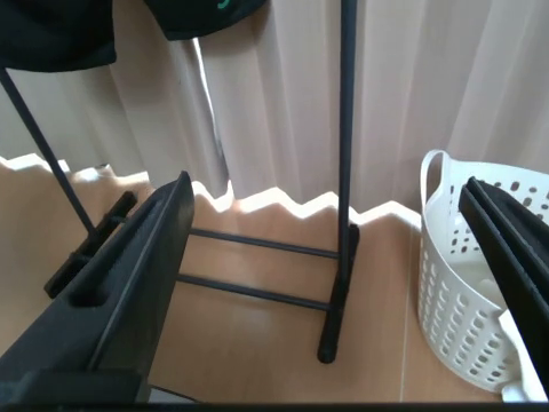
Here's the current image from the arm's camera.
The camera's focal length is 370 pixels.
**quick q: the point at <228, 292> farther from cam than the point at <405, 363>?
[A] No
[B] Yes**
[B] Yes

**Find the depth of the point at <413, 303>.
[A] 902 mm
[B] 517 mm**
[A] 902 mm

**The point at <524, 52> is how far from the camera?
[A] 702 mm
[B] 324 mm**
[A] 702 mm

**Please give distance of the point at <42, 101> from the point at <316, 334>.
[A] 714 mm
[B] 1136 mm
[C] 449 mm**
[B] 1136 mm

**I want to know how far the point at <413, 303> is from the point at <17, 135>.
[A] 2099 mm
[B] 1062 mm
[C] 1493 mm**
[C] 1493 mm

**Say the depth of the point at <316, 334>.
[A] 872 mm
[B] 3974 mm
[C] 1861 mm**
[A] 872 mm

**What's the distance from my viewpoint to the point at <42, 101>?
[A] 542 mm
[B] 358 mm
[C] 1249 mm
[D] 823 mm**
[C] 1249 mm

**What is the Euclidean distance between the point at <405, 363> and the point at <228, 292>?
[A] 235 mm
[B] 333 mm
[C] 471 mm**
[C] 471 mm

